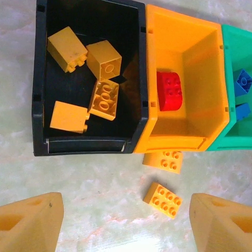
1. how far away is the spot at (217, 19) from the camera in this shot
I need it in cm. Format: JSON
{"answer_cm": 39.9}
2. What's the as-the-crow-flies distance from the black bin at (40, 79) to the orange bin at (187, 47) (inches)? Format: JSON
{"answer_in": 9.7}
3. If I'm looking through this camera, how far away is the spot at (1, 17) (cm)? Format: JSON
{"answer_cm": 25.7}
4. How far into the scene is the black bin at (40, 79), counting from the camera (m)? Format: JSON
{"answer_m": 0.193}
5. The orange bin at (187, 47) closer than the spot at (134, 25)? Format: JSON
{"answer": false}
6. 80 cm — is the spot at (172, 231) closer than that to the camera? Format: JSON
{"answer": true}
